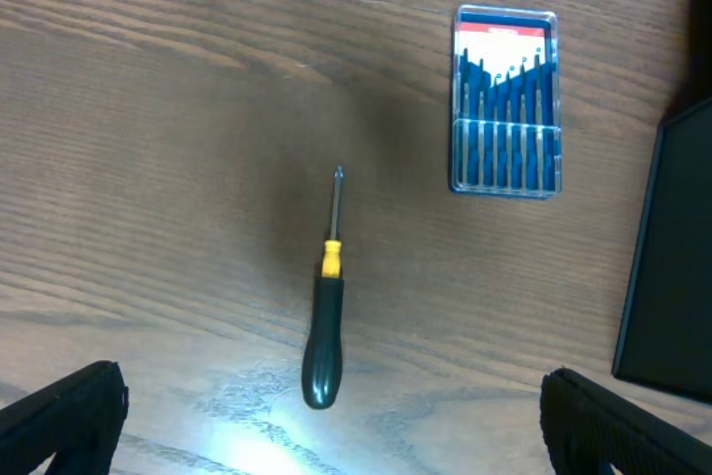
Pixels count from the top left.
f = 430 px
Q: My fingers need to get to the bit case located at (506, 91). Left or right, up or down, forward or back, by how much each?
A: right: 11.8 centimetres, then up: 3.4 centimetres, then forward: 23.7 centimetres
